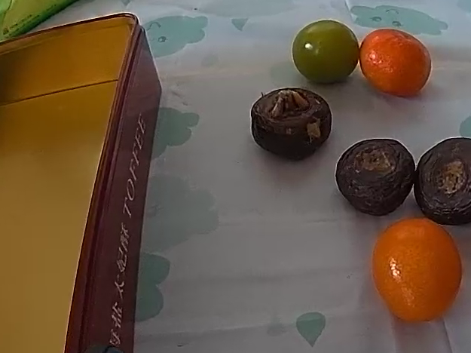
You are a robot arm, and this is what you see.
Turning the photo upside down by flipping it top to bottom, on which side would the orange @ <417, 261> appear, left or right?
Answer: right
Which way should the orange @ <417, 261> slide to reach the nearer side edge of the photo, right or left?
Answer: right
